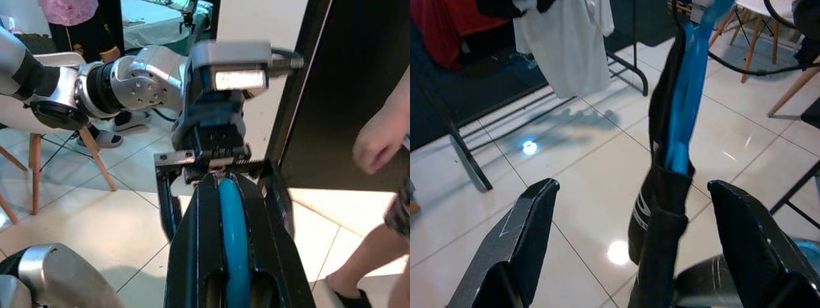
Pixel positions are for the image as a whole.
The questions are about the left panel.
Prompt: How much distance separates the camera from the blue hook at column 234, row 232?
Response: It's about 0.073 m away.

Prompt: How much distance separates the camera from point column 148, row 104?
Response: It's about 0.316 m away.

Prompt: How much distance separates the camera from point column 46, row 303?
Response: It's about 0.407 m away.

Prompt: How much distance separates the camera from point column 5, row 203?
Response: It's about 1.117 m away.

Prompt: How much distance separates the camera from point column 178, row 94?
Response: It's about 0.288 m away.

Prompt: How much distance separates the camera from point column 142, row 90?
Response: It's about 0.300 m away.

